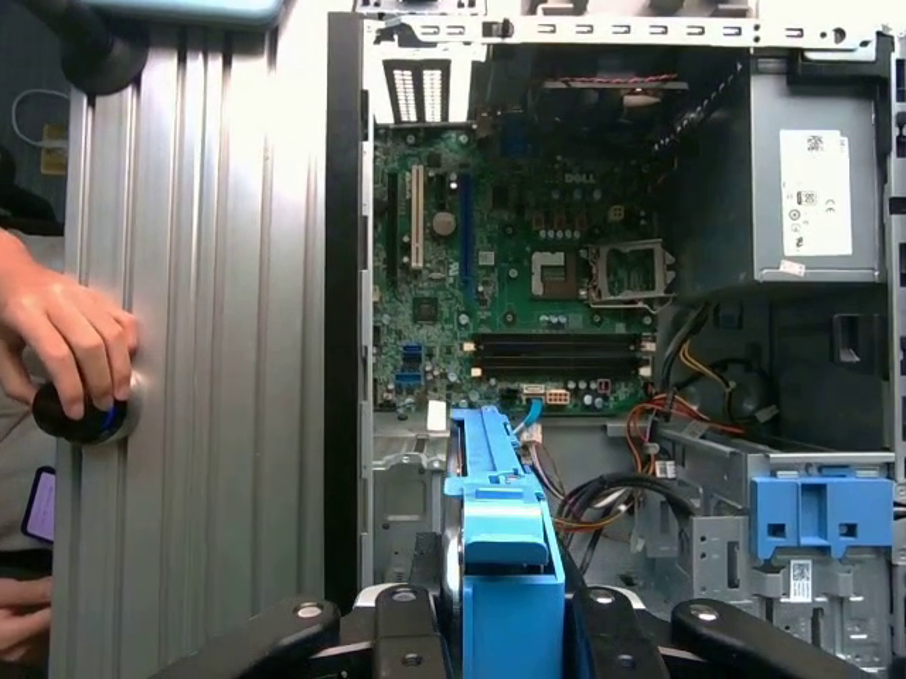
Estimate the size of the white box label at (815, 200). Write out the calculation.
Physical size ≈ 7.7 cm
Edge pixels: (814, 131), (817, 255)
Size in the image = √((817 − 814)² + (255 − 131)²) = 124 px
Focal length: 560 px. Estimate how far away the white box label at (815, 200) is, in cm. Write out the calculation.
Depth = focal length × physical size / size in the image = 560 × 7.7 / 124 = 34.8 cm
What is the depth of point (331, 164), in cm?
32.0
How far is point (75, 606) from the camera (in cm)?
47.9
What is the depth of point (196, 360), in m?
0.489
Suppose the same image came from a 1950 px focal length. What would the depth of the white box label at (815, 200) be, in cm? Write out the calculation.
Depth = focal length × physical size / size in the image = 1950 × 7.7 / 124 = 121.1 cm
